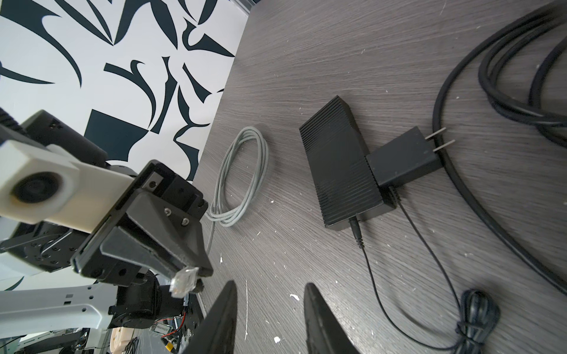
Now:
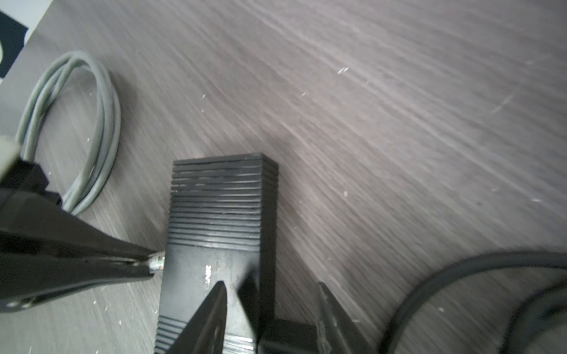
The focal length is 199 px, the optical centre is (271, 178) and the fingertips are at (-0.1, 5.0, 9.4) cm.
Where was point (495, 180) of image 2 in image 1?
[455, 34]
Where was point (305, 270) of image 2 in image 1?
[381, 133]
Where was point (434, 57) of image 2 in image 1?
[403, 16]
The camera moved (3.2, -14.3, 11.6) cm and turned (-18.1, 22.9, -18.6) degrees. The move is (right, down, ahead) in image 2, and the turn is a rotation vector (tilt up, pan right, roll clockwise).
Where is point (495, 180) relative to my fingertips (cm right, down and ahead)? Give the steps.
Match in image 1: (455, 34)
Lens distortion: small, but non-square pixels can throw off triangulation
Estimated depth ≈ 9.6 cm
Right of the camera = (x - centre x) × depth / focal length = (495 - 271) × 9.6 / 199 = 10.8 cm
Down from the camera = (y - centre y) × depth / focal length = (180 - 178) × 9.6 / 199 = 0.1 cm
Offset = (right, down, depth) - fingertips = (10.8, 0.1, 9.6) - (-0.1, 5.0, 9.4) = (10.9, -4.9, 0.2) cm
Would the fingertips close on that exact spot? no
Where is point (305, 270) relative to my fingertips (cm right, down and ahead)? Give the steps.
Match in image 1: (381, 133)
Lens distortion: small
With the camera's turn undone = (381, 133) rotated by (18.1, -22.9, 18.6) degrees = (316, 97)
Shift in y = 97 - 270 = -173 px
Pixels from centre = 97 - 178 = -81 px
Depth = (focal length × move down - pixels from centre × move ahead) / shift = (199 × (-14.3) - (-81) × 11.6) / (-173) = (-2845.7 - (-939.6)) / (-173) = -1906.1 / (-173) = 11.0 cm
Right of the camera ≈ 1.9 cm
Down from the camera ≈ 4.8 cm
Offset = (right, down, depth) - fingertips = (1.9, 4.8, 11.0) - (-0.1, 5.0, 9.4) = (2.0, -0.2, 1.6) cm
Would the fingertips close on that exact spot? no
